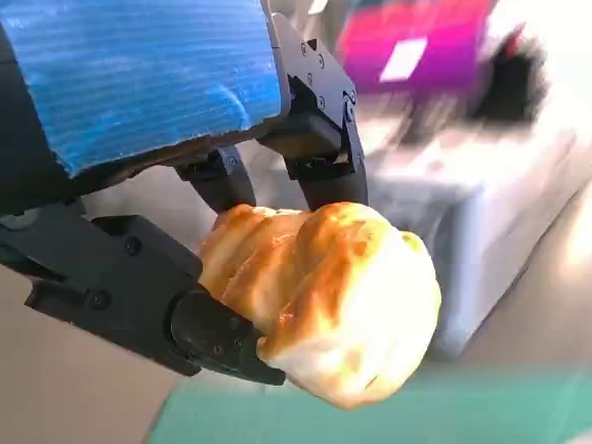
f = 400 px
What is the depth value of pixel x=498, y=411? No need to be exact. 38 cm
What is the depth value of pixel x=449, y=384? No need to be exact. 42 cm
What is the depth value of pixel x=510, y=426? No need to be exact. 36 cm
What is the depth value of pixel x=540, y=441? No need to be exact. 34 cm
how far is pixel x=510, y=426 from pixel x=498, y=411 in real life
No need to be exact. 2 cm
